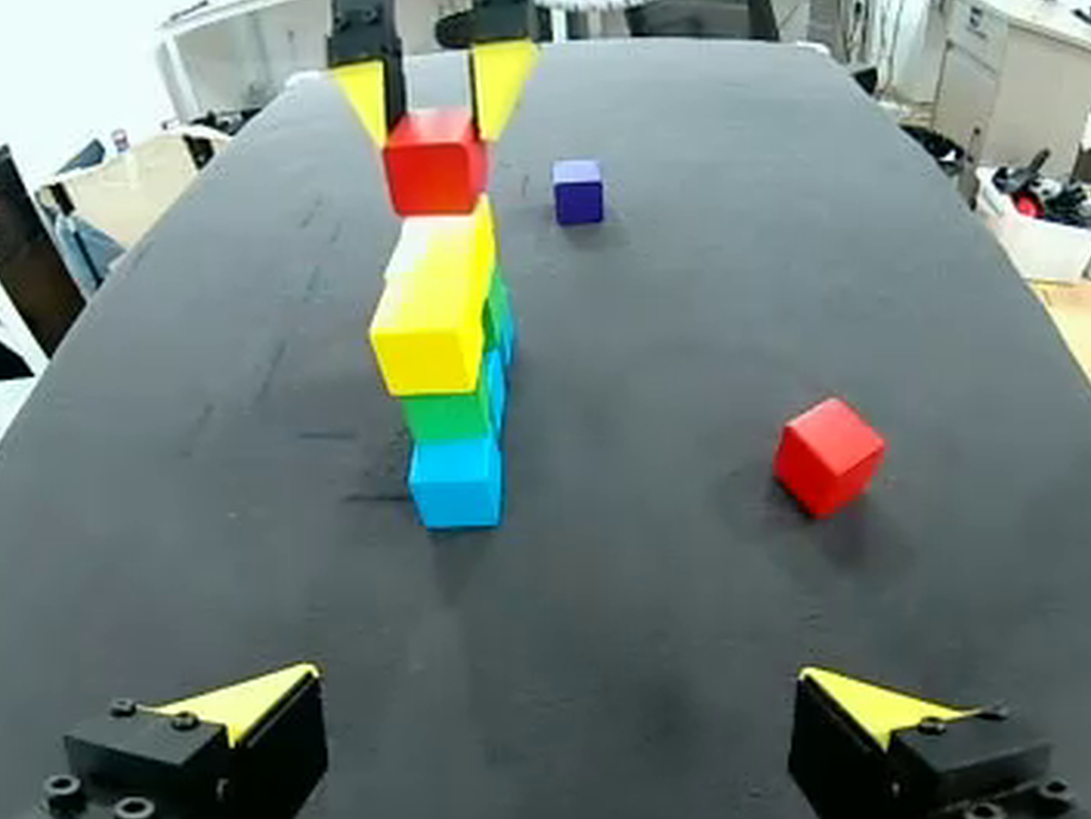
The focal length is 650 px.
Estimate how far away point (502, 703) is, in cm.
21.1
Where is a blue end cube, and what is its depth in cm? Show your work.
Position in the image: (452, 474)
Edges: (409, 487), (502, 481)
Size in the image = √((502 - 409)² + (487 - 481)²) = 93 px
Real size ≈ 3.5 cm
Distance from the camera = focal length × real size / size in the image = 650 × 3.5 / 93 = 24.5 cm
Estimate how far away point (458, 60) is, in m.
0.681
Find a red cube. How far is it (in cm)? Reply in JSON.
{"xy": [829, 449], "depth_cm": 23.2}
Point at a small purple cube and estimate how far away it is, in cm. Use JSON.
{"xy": [576, 177], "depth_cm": 38.0}
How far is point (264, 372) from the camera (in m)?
0.333
